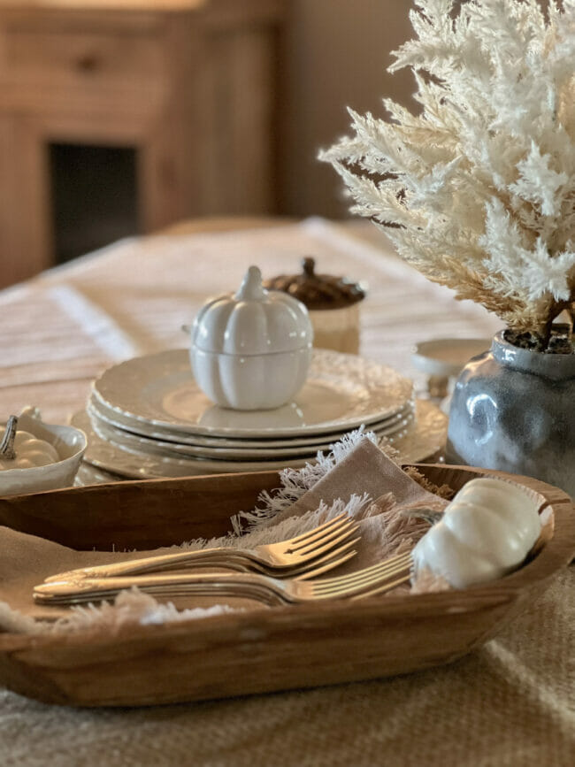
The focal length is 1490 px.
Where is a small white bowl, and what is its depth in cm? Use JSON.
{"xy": [447, 355], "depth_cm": 124.8}
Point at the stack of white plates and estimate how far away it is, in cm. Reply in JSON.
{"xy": [229, 440], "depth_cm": 102.6}
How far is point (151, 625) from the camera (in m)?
0.76
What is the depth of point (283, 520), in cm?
91.1
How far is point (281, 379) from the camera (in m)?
1.10
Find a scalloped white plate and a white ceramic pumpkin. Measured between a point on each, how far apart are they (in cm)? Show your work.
Scalloped white plate: pixel (188, 467), depth ≈ 102.3 cm
White ceramic pumpkin: pixel (252, 346), depth ≈ 108.7 cm
Difference in the image plane ≈ 9.5 cm
Depth difference = 108.7 − 102.3 = 6.4 cm
Total distance = √(difference in the image plane² + depth difference²) = √(9.5² + 6.4²) = 11.5 cm
